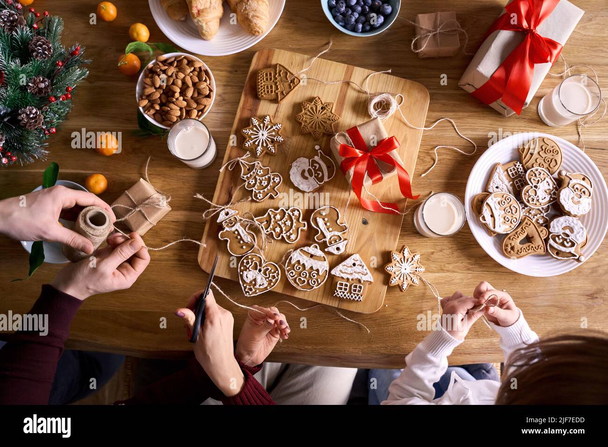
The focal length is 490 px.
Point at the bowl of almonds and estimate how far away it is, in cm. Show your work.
Pixel: (175, 89)
Edge pixels: (137, 103), (213, 75)
Size in pixels = √((213 - 137)² + (103 - 75)²) = 81 px
True size ≈ 13.0 cm
Depth = focal length · true size / size in pixels = 490 · 13.0 / 81 = 78.6 cm
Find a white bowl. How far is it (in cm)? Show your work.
Pixel: (54, 246)
Edge pixels: (46, 262), (69, 180)
Size in pixels = √((69 - 46)² + (262 - 180)²) = 85 px
True size ≈ 13.2 cm
Depth = focal length · true size / size in pixels = 490 · 13.2 / 85 = 76.1 cm
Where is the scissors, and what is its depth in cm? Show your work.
Pixel: (202, 305)
Edge pixels: (191, 342), (218, 254)
Size in pixels = √((218 - 191)² + (342 - 254)²) = 92 px
True size ≈ 13.2 cm
Depth = focal length · true size / size in pixels = 490 · 13.2 / 92 = 70.3 cm
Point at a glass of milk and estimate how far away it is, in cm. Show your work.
Pixel: (569, 101)
Edge pixels: (540, 117), (597, 85)
Size in pixels = √((597 - 540)² + (117 - 85)²) = 65 px
True size ≈ 10.7 cm
Depth = focal length · true size / size in pixels = 490 · 10.7 / 65 = 80.7 cm
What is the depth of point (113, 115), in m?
0.83
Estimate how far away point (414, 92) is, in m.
0.83
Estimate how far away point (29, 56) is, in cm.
74.1
